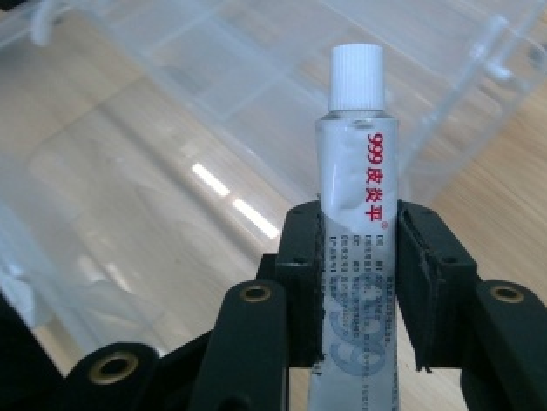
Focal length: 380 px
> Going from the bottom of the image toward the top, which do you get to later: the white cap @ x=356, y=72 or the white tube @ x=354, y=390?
the white cap
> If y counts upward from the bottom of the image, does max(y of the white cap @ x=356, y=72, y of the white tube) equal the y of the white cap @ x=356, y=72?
yes
